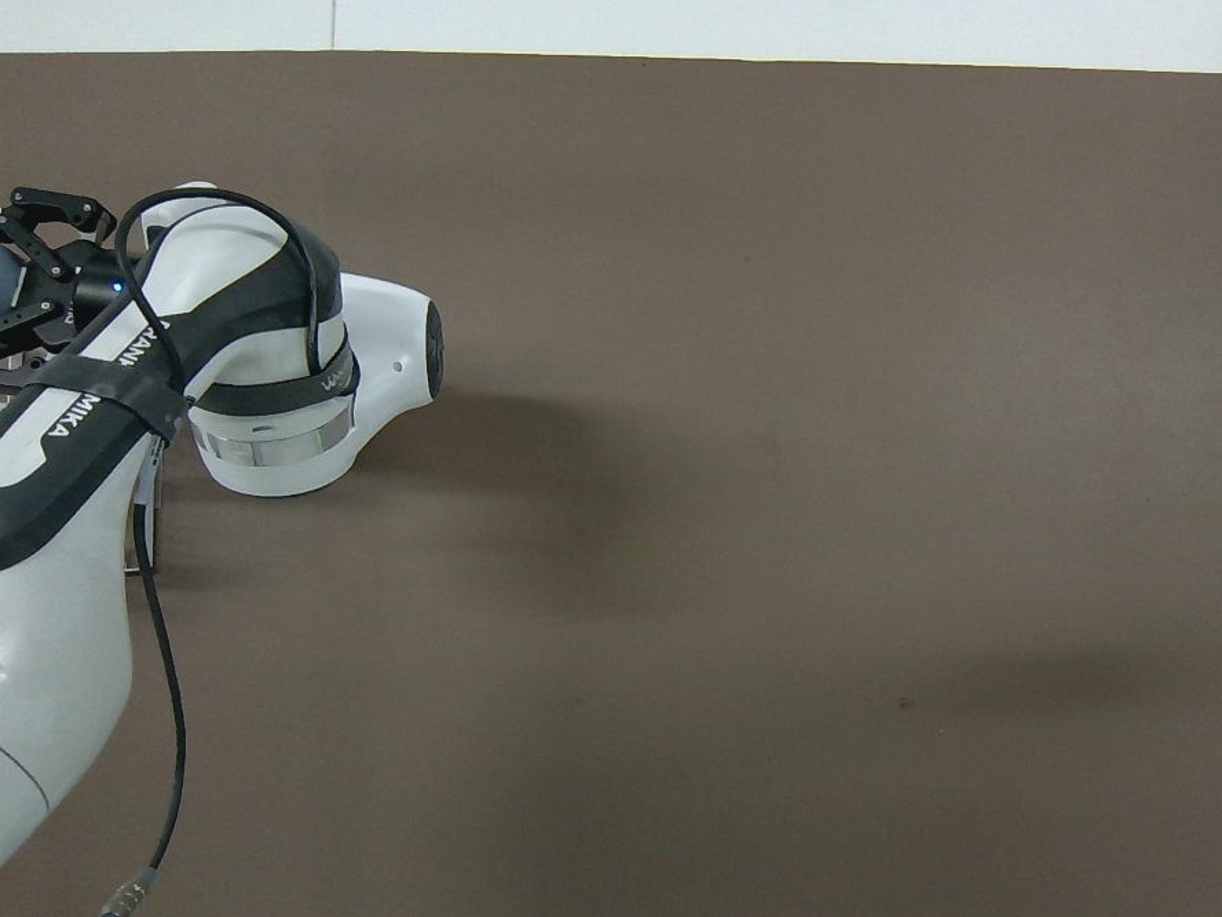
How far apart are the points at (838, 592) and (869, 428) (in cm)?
15.2
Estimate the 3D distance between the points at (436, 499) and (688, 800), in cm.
35.2
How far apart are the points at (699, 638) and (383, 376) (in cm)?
36.4
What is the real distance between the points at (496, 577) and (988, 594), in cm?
44.3
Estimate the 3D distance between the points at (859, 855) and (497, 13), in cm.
84.6
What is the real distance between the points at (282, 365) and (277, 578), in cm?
37.9
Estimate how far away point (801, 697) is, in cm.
83.8
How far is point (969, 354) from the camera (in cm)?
86.5
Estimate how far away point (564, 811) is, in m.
0.828
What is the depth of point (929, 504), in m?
0.851
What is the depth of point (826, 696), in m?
0.840
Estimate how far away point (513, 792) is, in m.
0.830
